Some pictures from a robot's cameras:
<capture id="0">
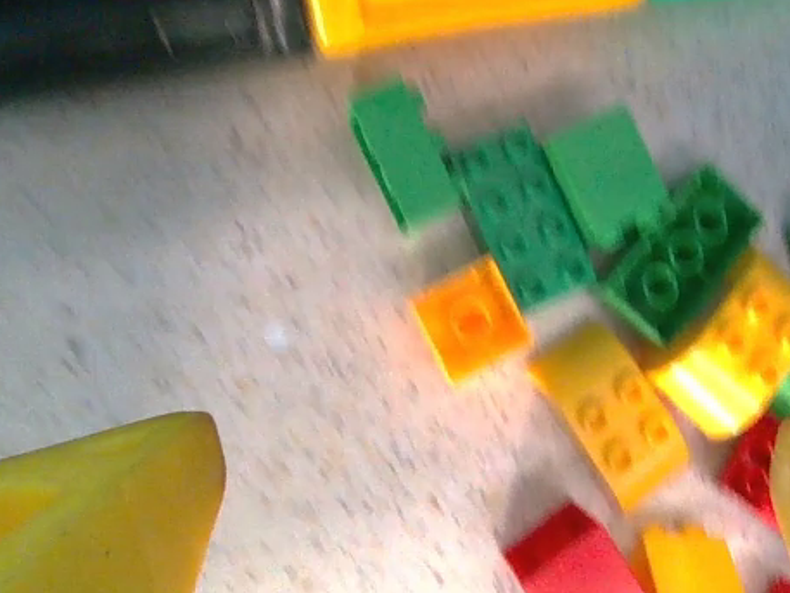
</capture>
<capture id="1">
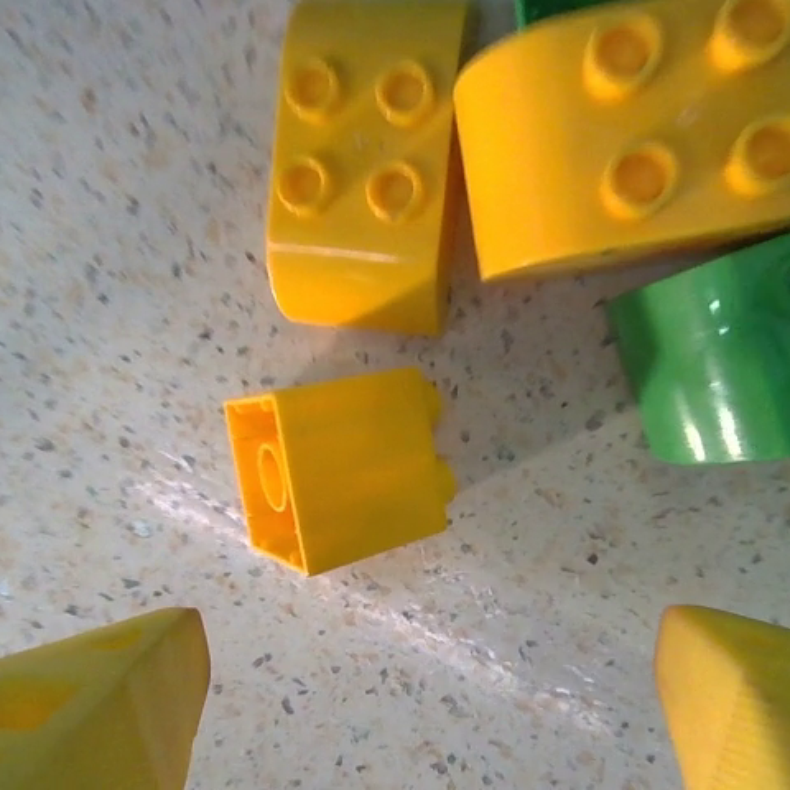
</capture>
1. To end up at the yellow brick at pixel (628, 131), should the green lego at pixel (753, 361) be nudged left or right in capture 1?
left
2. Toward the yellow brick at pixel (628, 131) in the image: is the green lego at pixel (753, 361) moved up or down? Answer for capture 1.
up
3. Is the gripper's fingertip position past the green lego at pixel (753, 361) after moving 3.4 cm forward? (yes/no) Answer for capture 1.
Yes.
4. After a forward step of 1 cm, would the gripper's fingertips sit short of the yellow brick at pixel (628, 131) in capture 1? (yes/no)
Yes.
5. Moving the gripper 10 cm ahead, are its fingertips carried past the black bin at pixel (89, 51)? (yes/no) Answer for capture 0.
No.
